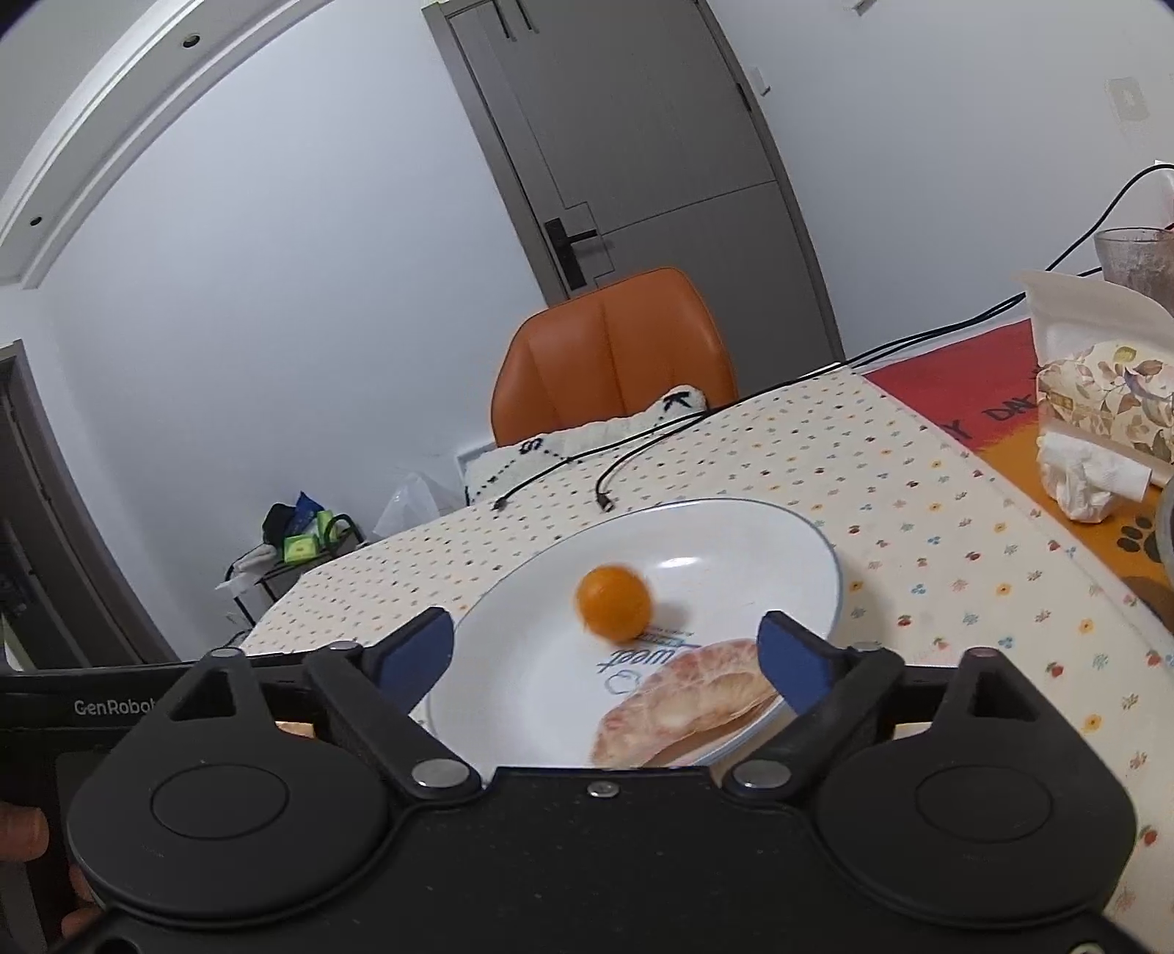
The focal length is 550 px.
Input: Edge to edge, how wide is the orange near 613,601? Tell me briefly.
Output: Roughly 4.0 cm.
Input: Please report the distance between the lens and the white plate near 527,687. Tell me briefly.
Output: About 28.6 cm.
